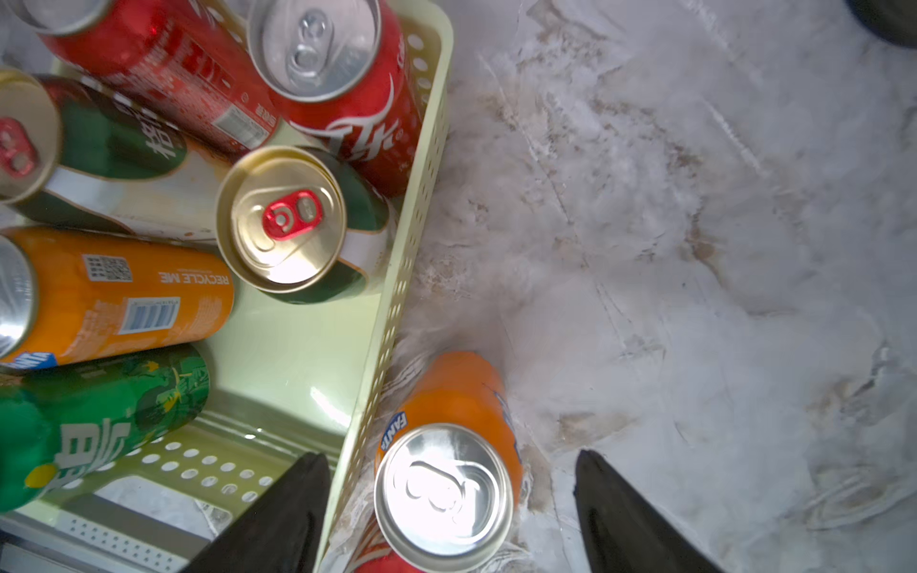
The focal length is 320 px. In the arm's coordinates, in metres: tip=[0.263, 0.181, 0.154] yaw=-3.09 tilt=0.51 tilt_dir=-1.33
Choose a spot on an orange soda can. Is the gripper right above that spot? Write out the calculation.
Orange soda can: pixel (446, 476)
Where the gripper would land: (461, 427)
Offset right in the picture ~ -0.006 m
Offset up in the picture ~ -0.018 m
Picture right, in the arm's axes = (cos(yaw), sin(yaw)) = (cos(-3.09), sin(-3.09)) = (-0.999, -0.052)
Picture up, in the arm's axes = (-sin(yaw), cos(yaw)) = (0.052, -0.999)
Move = offset right * picture right + offset up * picture up = -0.006 * (-0.999, -0.052) + (-0.018) * (0.052, -0.999) = (0.005, 0.018) m
Target = tip + move = (0.263, 0.181) + (0.005, 0.018) = (0.268, 0.199) m
Length of the move = sqrt(0.005**2 + 0.018**2) = 0.019 m
Lined up (within 0.02 m)? 0.019 < 0.02, so yes
